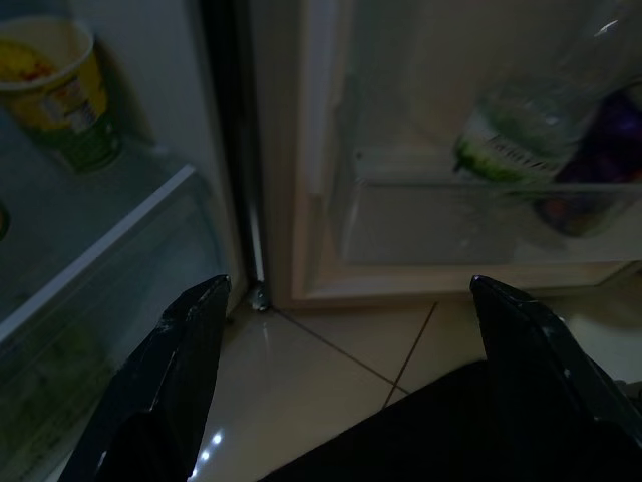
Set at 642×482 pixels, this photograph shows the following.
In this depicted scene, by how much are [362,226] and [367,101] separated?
0.318 feet

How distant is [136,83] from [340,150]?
185 mm

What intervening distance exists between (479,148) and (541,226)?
0.093 metres

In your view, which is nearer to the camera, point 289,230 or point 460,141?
point 460,141

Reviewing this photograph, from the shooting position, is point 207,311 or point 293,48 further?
point 293,48

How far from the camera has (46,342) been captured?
1.117ft

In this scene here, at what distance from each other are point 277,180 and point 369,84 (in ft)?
0.365

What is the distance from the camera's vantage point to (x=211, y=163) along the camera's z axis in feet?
1.219

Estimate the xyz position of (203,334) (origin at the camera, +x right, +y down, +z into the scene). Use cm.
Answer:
(-2.6, 2.0, 8.7)

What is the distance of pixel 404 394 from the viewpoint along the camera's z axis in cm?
58.4

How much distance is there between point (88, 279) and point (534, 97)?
0.366 meters

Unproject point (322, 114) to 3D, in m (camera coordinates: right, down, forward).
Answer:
(0.001, -0.085, 0.266)

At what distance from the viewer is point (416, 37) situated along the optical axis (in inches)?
10.48

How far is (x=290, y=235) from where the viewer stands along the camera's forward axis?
42.4 centimetres

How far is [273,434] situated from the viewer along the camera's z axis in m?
0.538

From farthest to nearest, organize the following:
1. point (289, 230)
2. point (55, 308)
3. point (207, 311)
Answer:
point (289, 230)
point (55, 308)
point (207, 311)

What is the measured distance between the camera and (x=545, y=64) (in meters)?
0.274

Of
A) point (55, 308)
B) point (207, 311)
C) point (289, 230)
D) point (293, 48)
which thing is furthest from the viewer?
point (289, 230)

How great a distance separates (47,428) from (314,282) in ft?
1.087

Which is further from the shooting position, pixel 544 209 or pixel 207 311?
pixel 544 209

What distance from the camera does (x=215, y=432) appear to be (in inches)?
20.99

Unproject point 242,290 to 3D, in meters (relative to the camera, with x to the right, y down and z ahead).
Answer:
(-0.117, 0.071, 0.598)

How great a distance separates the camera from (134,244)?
1.204 ft
